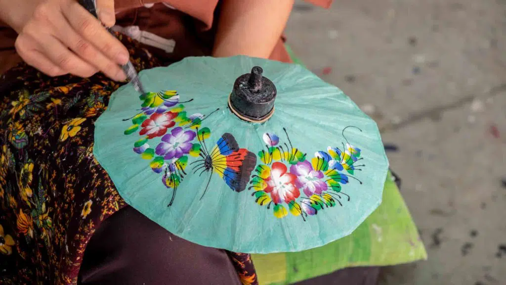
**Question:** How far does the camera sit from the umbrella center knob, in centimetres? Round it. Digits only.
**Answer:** 70

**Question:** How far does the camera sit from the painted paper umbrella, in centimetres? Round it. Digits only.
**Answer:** 70

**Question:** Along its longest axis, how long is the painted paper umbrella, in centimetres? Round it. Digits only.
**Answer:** 35

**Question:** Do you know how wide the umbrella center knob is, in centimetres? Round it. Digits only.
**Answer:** 5

